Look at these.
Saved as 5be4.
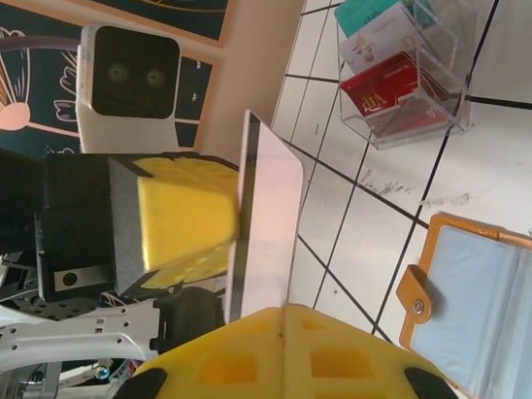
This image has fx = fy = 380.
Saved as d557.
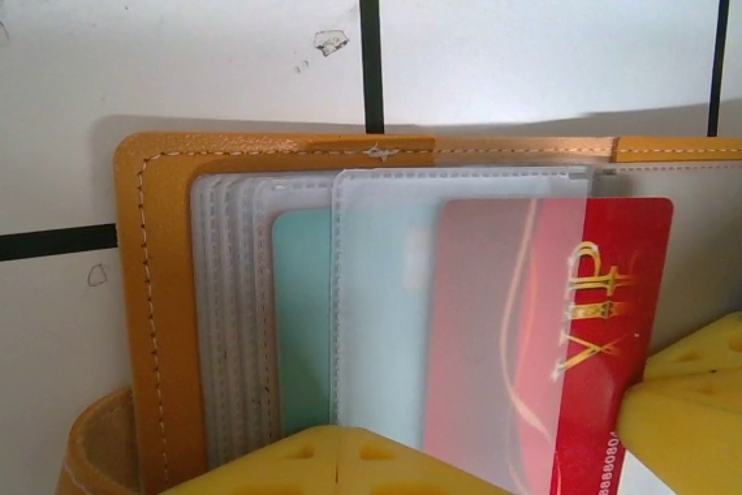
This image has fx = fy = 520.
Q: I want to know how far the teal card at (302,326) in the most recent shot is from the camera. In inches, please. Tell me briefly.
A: Somewhere near 3.3 inches.
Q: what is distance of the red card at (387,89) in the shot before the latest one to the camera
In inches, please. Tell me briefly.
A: It's about 12.0 inches away.
